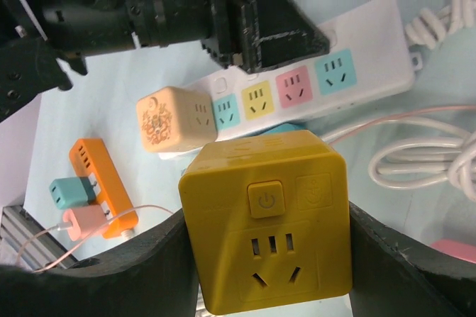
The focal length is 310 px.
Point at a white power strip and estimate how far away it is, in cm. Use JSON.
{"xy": [333, 81], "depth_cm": 27.3}
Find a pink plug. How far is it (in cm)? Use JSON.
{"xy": [86, 218], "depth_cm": 41.8}
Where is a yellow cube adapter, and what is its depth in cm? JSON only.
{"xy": [264, 198], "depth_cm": 10.2}
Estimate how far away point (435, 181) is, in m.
0.23
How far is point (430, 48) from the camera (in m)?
0.26
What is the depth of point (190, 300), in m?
0.11
